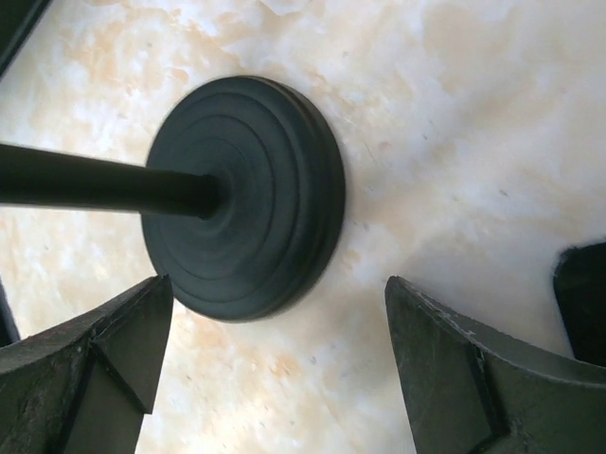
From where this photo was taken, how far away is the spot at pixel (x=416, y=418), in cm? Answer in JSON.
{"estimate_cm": 11.7}
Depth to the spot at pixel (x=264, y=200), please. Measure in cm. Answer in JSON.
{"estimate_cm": 16.7}
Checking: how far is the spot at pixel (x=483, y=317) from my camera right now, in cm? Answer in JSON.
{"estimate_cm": 13.9}
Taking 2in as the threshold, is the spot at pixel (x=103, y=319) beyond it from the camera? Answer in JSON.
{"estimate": true}
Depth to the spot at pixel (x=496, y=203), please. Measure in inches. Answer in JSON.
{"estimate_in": 5.4}
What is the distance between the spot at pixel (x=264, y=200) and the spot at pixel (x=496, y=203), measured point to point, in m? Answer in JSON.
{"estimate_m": 0.085}
